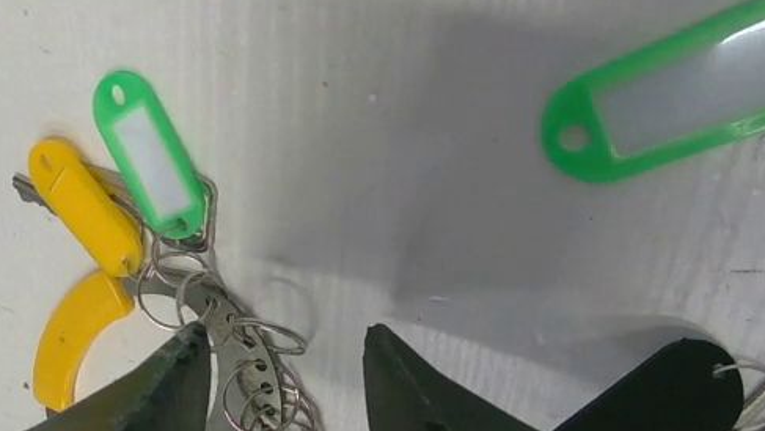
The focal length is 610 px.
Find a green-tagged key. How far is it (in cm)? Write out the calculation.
Pixel: (135, 125)
Edge pixels: (109, 74), (189, 234)
Span in pixels = √((189 − 109)² + (234 − 74)²) = 179 px
Actual span ≈ 4.9 cm
Depth = focal length × actual span / span in pixels = 610 × 4.9 / 179 = 16.7 cm
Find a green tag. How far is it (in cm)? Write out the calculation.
Pixel: (707, 85)
Edge pixels: (657, 41), (698, 152)
Span in pixels = √((698 − 657)² + (152 − 41)²) = 118 px
Actual span ≈ 2.2 cm
Depth = focal length × actual span / span in pixels = 610 × 2.2 / 118 = 11.4 cm
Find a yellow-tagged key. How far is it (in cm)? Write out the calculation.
Pixel: (68, 187)
Edge pixels: (36, 144), (136, 269)
Span in pixels = √((136 − 36)² + (269 − 144)²) = 160 px
Actual span ≈ 4.9 cm
Depth = focal length × actual span / span in pixels = 610 × 4.9 / 160 = 18.7 cm
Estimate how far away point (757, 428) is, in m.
0.126
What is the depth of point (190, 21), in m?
0.150
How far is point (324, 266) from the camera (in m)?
0.162
